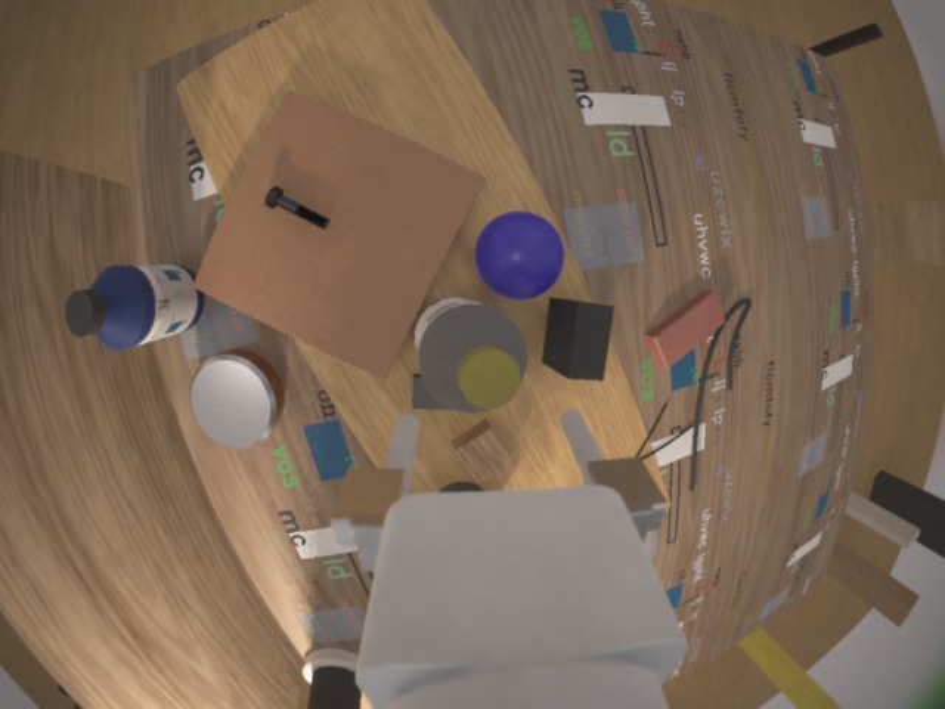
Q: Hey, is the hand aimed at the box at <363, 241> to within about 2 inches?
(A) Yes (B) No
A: (B) No
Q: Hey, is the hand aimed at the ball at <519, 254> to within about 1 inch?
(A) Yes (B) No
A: (B) No
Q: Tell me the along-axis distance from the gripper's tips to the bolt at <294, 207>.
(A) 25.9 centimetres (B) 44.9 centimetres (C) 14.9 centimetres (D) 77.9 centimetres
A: (C) 14.9 centimetres
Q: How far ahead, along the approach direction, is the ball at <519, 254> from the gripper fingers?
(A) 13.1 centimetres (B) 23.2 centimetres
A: (A) 13.1 centimetres
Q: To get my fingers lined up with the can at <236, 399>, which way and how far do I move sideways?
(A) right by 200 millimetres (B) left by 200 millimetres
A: (B) left by 200 millimetres
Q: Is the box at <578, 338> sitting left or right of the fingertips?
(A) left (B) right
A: (B) right
